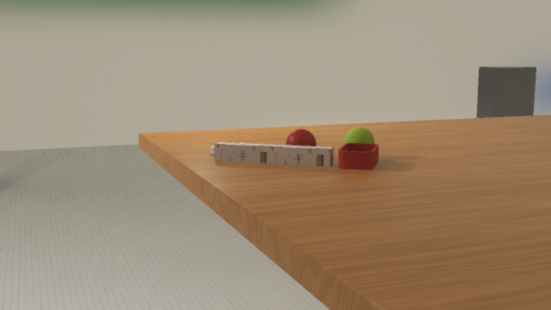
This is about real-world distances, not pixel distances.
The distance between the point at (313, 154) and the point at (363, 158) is 6.9 centimeters.
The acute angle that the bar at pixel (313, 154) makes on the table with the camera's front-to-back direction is 73 deg.
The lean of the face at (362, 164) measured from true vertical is 0 deg.
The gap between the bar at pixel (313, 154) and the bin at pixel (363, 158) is 1.0 centimeters.
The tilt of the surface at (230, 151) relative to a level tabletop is 90 deg.
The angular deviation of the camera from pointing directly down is 81 deg.
